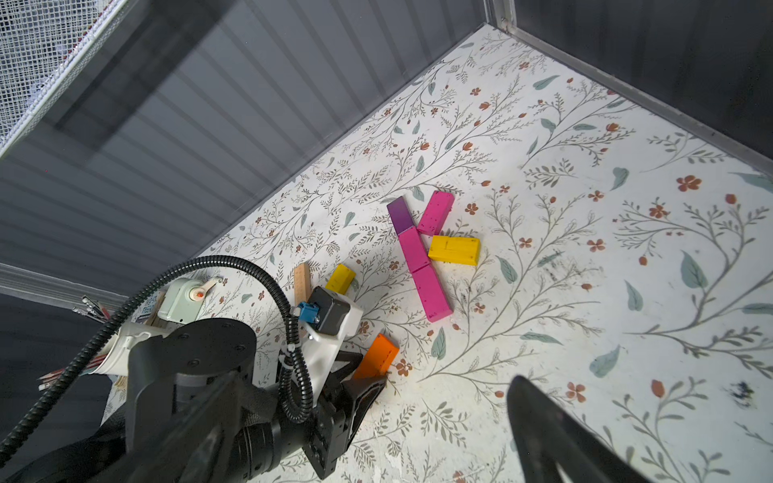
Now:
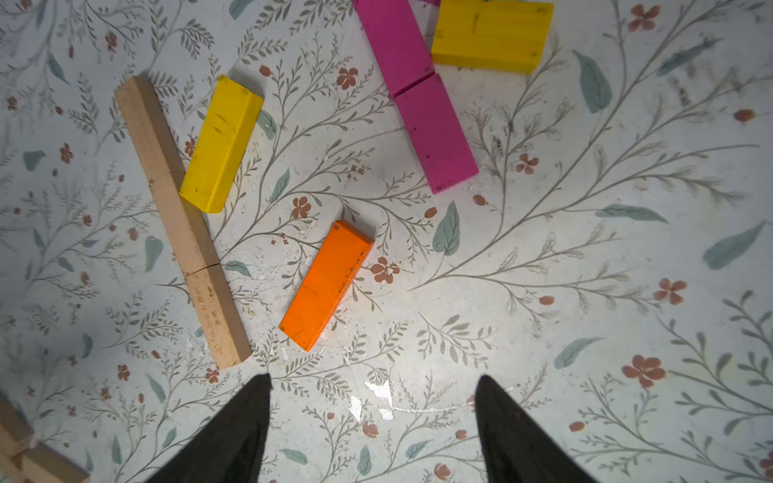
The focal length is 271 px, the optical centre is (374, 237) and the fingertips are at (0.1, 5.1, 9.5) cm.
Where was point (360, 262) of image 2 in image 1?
[390, 361]
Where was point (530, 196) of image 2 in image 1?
[482, 325]
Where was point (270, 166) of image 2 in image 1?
[353, 304]
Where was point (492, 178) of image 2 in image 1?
[462, 315]
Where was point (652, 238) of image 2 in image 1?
[555, 354]
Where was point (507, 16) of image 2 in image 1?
[459, 242]
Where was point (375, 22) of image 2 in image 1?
[405, 242]
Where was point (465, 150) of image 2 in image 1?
[443, 298]
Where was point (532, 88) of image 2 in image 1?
[478, 271]
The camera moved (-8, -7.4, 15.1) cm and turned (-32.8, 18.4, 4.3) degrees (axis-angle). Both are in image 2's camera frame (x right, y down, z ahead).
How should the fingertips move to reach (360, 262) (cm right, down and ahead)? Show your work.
In image 1: (390, 361)
Lens distortion: small, but non-square pixels can throw off triangulation
Depth by eye ≈ 18.5 cm
Right of the camera = (x - centre x) · depth / focal length = (360 - 374) · 18.5 / 271 = -1.0 cm
Down from the camera = (y - centre y) · depth / focal length = (262 - 237) · 18.5 / 271 = 1.7 cm
From the fingertips = (right, down, depth) - fingertips = (-1.0, 1.7, 18.5) - (0.1, 5.1, 9.5) = (-1.1, -3.4, 9.0) cm
Between the fingers? no
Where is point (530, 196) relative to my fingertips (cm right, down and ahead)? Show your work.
In image 1: (482, 325)
Lens distortion: small
Corrected for the turn = (482, 325) rotated by (32.8, -18.4, -4.3) degrees = (387, 159)
Disparity in x = 387 - 530 = -143 px
Pixels from centre = 387 - 374 = 13 px
Depth = (focal length · move right - pixels from centre · move ahead) / disparity = (271 · (-8) - 13 · 15.1) / (-143) = (-2168 - 196.3) / (-143) = -2364.3 / (-143) = 16.5 cm
Right of the camera ≈ 9.5 cm
Down from the camera ≈ -2.3 cm
From the fingertips = (right, down, depth) - fingertips = (9.5, -2.3, 16.5) - (0.1, 5.1, 9.5) = (9.4, -7.4, 7.0) cm
Between the fingers? no
